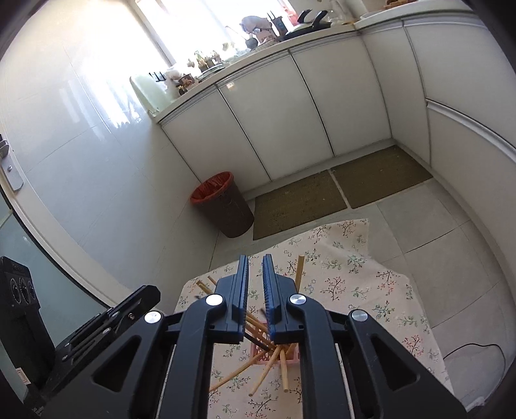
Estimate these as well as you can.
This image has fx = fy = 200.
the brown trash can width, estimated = 21.9 cm
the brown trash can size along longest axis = 36.7 cm
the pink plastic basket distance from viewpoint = 21.7 cm
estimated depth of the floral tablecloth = 38.8 cm
